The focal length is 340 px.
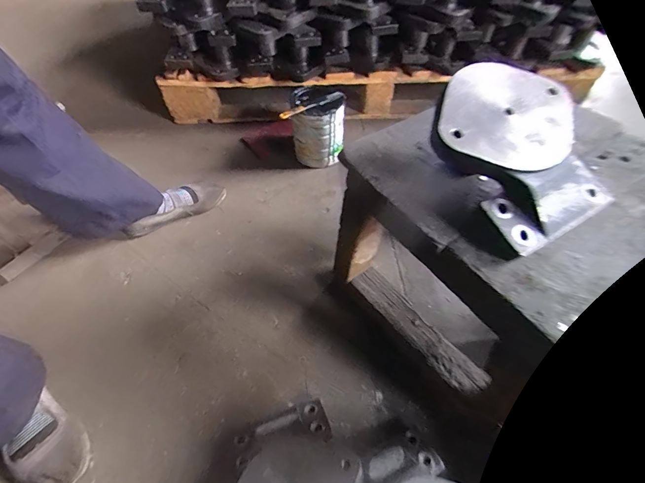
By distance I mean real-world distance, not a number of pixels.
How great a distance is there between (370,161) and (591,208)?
0.238 meters

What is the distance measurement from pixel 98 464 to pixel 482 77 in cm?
70.9

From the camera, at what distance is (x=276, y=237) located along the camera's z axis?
0.766 meters

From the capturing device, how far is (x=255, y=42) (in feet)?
2.670

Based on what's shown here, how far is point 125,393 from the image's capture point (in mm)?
568

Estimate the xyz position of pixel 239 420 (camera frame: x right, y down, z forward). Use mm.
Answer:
(-128, 277, 530)

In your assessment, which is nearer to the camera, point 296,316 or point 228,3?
point 296,316

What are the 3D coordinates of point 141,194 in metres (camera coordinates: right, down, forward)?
(-0.356, -0.092, 0.674)

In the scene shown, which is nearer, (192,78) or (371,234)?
(371,234)

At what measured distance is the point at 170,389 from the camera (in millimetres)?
576

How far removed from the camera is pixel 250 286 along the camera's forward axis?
683mm

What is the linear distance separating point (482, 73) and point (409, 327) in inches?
14.77

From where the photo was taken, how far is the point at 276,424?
49.7 centimetres

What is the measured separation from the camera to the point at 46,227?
723 millimetres

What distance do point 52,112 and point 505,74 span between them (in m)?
0.588

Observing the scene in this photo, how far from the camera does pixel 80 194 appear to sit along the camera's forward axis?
566mm

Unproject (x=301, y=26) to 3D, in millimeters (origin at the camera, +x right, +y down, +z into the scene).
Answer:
(-49, -500, 796)

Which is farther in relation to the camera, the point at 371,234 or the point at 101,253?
the point at 101,253

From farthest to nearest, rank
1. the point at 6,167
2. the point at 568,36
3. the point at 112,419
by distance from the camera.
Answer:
the point at 568,36 > the point at 112,419 > the point at 6,167

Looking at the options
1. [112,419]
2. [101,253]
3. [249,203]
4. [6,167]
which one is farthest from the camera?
[249,203]

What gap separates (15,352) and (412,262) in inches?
25.53

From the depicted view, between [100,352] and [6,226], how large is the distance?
1.110 ft

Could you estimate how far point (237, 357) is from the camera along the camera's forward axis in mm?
607
